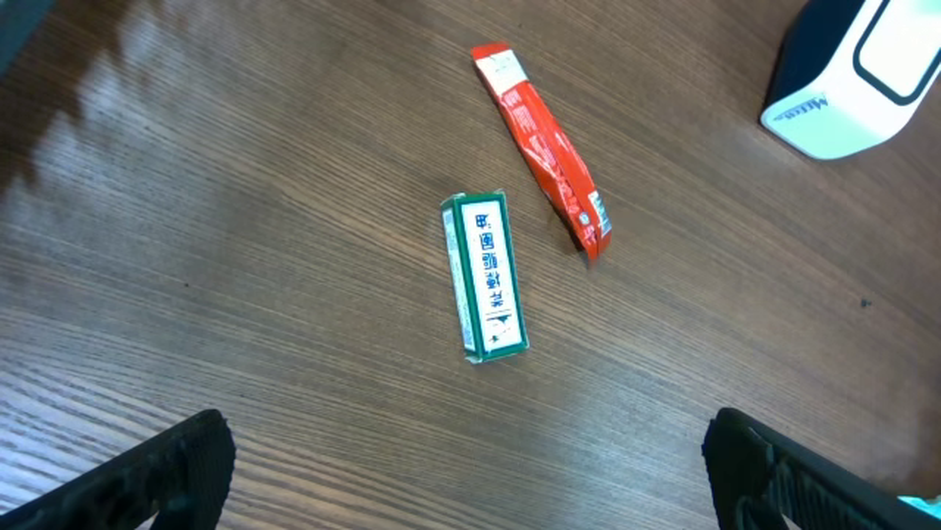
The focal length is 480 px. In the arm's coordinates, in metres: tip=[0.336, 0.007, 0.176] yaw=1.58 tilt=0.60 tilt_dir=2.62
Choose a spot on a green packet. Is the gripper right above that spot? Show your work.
Green packet: at (475, 218)
Going straight down, the gripper lands at: (362, 341)
Gap right in the image ≈ 0.059 m
Gap up in the image ≈ 0.070 m
Image right, in the arm's axes = (cos(yaw), sin(yaw)) = (cos(1.58), sin(1.58)) = (-0.009, 1.000)
Image up, in the arm's axes = (-sin(yaw), cos(yaw)) = (-1.000, -0.009)
Move = gap right × image right + gap up × image up = 0.059 × (-0.009, 1.000) + 0.070 × (-1.000, -0.009) = (-0.071, 0.058) m
New position = tip + move = (0.336, 0.007) + (-0.071, 0.058) = (0.265, 0.065) m
Distance to move = √((-0.071)² + 0.058²) = 0.092 m
Lined up (within 0.02 m)? 0.092 ≥ 0.02, so no
